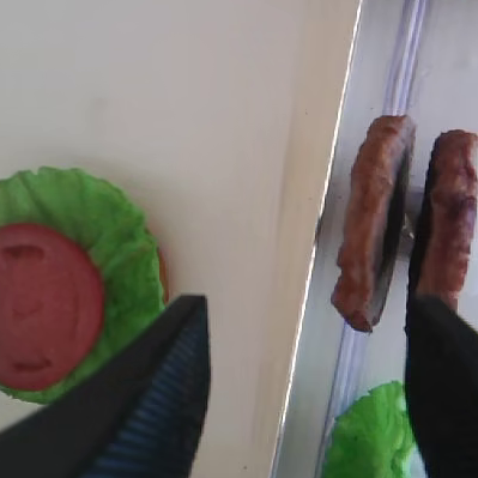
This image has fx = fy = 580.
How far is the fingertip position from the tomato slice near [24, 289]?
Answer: It measures 22.0 centimetres.
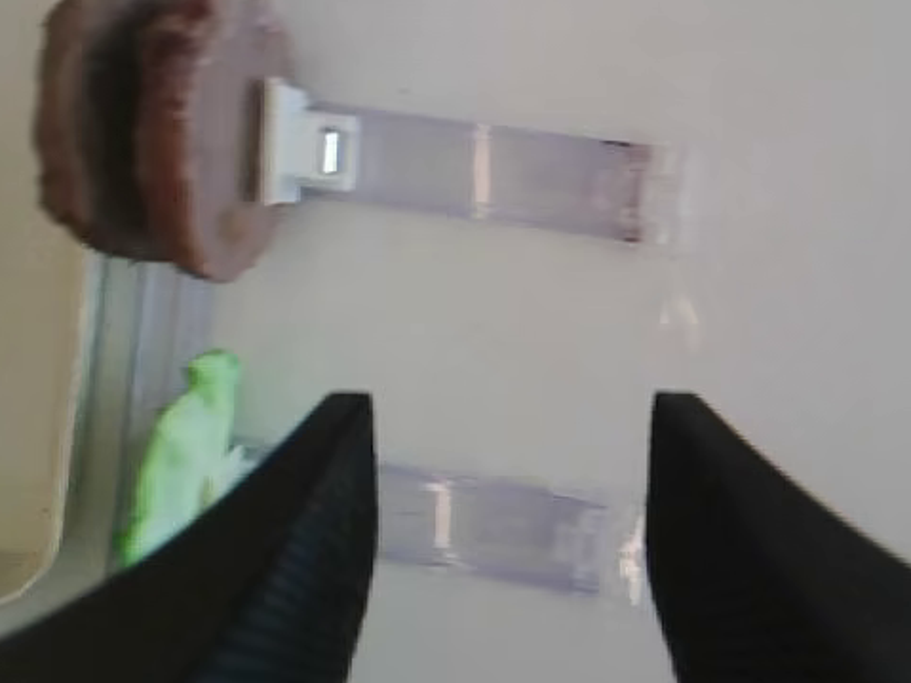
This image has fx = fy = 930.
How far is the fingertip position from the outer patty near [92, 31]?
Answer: It measures 18.2 centimetres.
